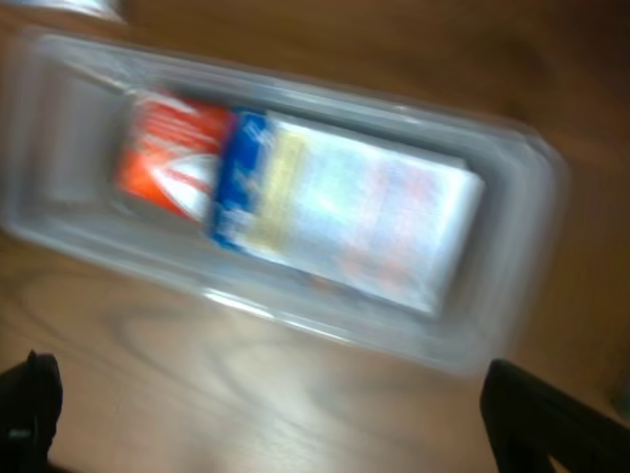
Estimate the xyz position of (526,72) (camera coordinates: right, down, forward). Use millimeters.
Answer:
(146, -113, 309)

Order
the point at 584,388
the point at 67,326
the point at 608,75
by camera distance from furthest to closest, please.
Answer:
the point at 67,326 → the point at 584,388 → the point at 608,75

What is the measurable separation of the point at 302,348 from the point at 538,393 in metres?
0.284

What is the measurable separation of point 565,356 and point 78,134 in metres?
0.428

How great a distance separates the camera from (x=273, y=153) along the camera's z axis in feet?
1.001

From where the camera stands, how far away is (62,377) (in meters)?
0.383

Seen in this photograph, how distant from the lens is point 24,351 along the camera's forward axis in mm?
383

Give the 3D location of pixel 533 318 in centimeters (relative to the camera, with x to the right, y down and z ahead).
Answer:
(16.0, 6.1, 33.2)

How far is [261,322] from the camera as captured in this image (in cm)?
35.5

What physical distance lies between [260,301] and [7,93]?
0.293 meters

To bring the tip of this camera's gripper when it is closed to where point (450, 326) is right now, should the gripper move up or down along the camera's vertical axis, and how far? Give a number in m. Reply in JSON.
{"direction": "down", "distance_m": 0.034}

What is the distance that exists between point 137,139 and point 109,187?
6.4 centimetres

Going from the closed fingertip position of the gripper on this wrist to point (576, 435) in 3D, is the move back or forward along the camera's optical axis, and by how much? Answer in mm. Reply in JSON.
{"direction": "back", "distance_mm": 22}

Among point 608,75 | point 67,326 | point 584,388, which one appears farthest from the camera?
point 67,326

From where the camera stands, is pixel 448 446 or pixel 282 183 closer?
pixel 282 183

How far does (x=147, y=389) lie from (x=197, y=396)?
1.90 inches

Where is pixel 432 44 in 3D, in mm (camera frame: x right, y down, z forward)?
(83, -138, 313)

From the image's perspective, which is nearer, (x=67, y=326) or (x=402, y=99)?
(x=402, y=99)

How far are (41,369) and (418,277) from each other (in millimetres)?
268

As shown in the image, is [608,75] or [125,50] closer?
[608,75]

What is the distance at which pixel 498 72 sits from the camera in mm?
311

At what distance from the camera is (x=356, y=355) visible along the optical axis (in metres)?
0.350

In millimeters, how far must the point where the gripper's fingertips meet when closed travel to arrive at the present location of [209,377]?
299

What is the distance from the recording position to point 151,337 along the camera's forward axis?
367mm

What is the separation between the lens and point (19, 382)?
7.4cm

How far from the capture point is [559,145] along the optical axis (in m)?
0.314

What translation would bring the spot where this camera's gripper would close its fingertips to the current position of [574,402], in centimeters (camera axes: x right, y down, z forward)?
(5.4, -0.6, -1.7)
